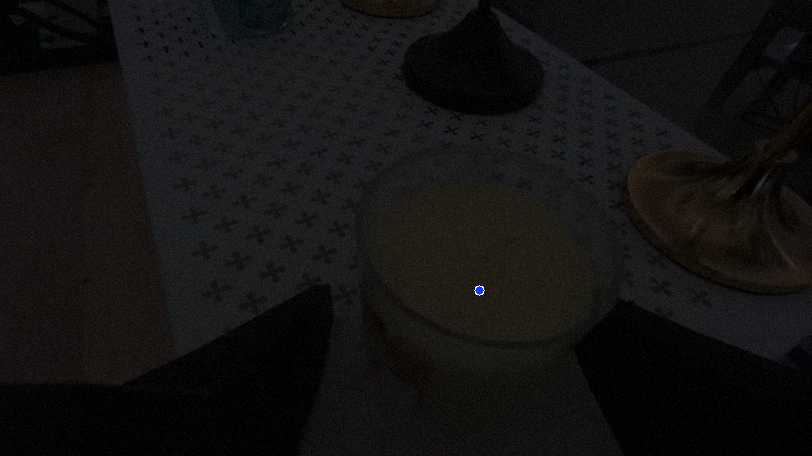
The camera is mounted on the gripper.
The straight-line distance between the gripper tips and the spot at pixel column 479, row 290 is 1.4 inches.
